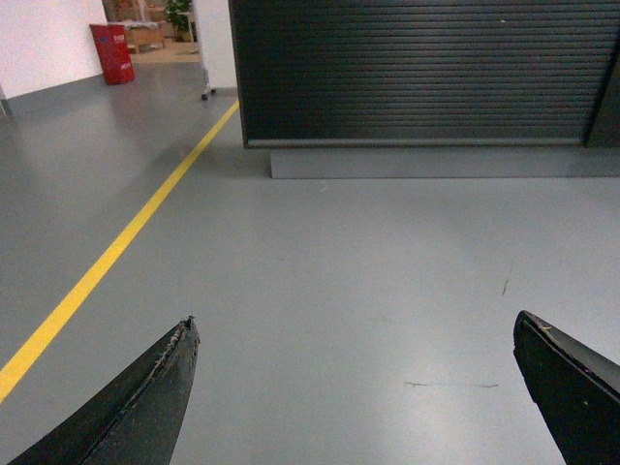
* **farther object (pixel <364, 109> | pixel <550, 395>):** pixel <364, 109>
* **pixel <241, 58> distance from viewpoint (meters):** 1.5
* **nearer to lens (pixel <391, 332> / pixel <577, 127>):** pixel <391, 332>
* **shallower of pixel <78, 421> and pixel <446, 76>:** pixel <78, 421>
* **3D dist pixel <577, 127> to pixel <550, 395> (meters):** 1.8
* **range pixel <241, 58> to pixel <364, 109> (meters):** 0.5
